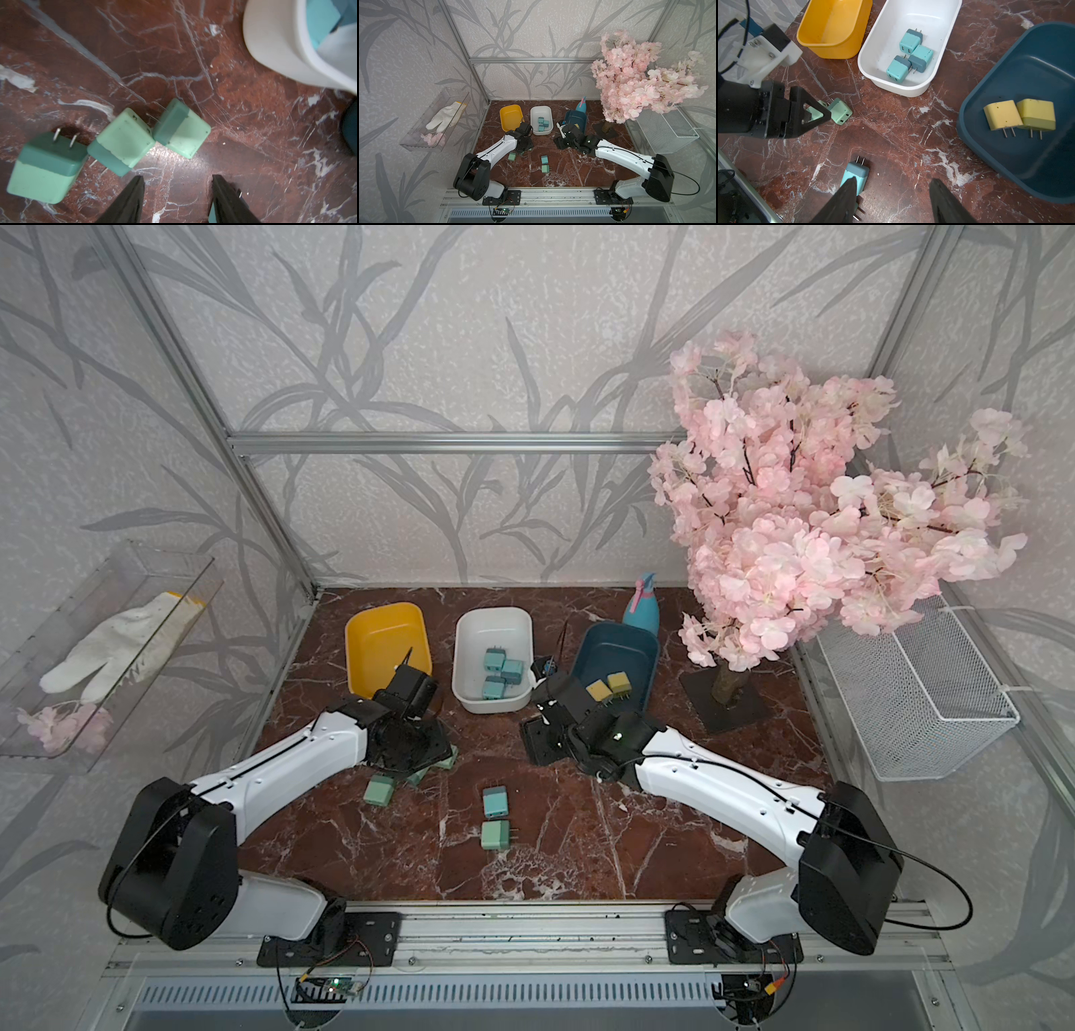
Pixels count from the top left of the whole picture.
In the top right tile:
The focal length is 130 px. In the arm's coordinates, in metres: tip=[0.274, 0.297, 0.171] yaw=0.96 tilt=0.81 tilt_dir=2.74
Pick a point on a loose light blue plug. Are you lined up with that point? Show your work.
Loose light blue plug: pixel (861, 174)
Where the gripper would land if lowered straight down: (910, 168)
Gap right in the picture ≈ -0.089 m
Gap up in the picture ≈ -0.011 m
Picture right, in the arm's axes = (cos(yaw), sin(yaw)) = (cos(0.96), sin(0.96)) = (0.574, 0.819)
Picture up, in the arm's axes = (-sin(yaw), cos(yaw)) = (-0.819, 0.574)
Move = gap right · picture right + gap up · picture up = -0.089 · (0.574, 0.819) + (-0.011) · (-0.819, 0.574) = (-0.042, -0.079) m
Target = tip + move = (0.274, 0.297) + (-0.042, -0.079) = (0.232, 0.218) m
Length of the move = √((-0.042)² + (-0.079)²) = 0.089 m
Lined up (within 0.02 m)? 0.089 ≥ 0.02, so no
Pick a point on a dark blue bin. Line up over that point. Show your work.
Dark blue bin: pixel (1027, 174)
Where the gripper would land if lowered straight down: (910, 168)
Gap right in the picture ≈ 0.190 m
Gap up in the picture ≈ -0.003 m
Picture right, in the arm's axes = (cos(yaw), sin(yaw)) = (cos(0.96), sin(0.96)) = (0.574, 0.819)
Picture up, in the arm's axes = (-sin(yaw), cos(yaw)) = (-0.819, 0.574)
Move = gap right · picture right + gap up · picture up = 0.190 · (0.574, 0.819) + (-0.003) · (-0.819, 0.574) = (0.112, 0.154) m
Target = tip + move = (0.274, 0.297) + (0.112, 0.154) = (0.386, 0.451) m
Length of the move = √(0.112² + 0.154²) = 0.190 m
Lined up before the move (within 0.02 m)? 0.190 ≥ 0.02, so no
